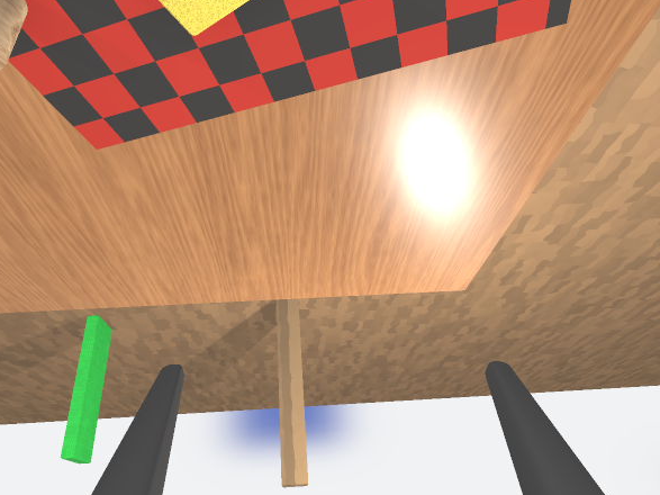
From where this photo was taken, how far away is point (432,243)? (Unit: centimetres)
~67.5 centimetres.
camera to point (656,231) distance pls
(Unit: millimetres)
~2055 millimetres.
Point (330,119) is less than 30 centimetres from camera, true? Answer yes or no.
No.
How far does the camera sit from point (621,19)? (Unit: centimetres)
~39.1 centimetres.
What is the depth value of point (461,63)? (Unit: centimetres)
~41.2 centimetres.
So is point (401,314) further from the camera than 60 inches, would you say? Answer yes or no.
Yes.
